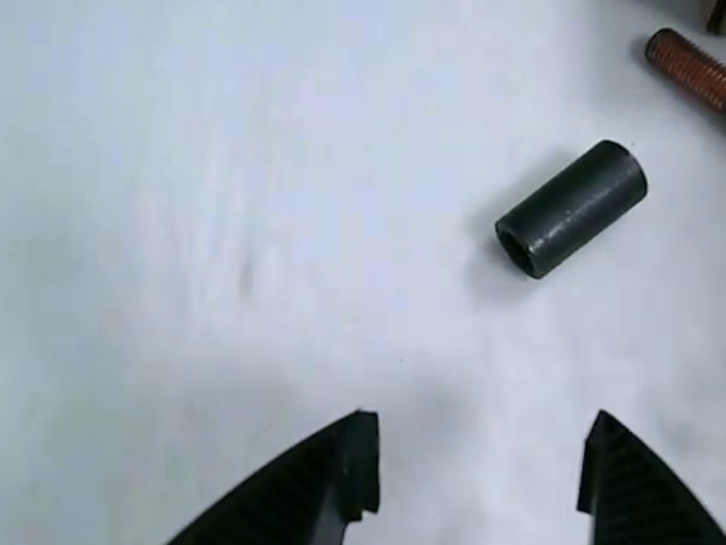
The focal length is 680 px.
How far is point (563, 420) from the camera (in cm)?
16.5
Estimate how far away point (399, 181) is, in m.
0.189
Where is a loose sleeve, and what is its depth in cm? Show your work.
Pixel: (568, 209)
Opposite edges: (509, 257), (636, 159)
Apparent span = sqrt((636 - 509)^2 + (257 - 159)^2) = 160 px
Real span ≈ 3.8 cm
Distance from the camera = focal length * real span / apparent span = 680 * 3.8 / 160 = 16.1 cm
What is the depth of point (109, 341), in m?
0.183
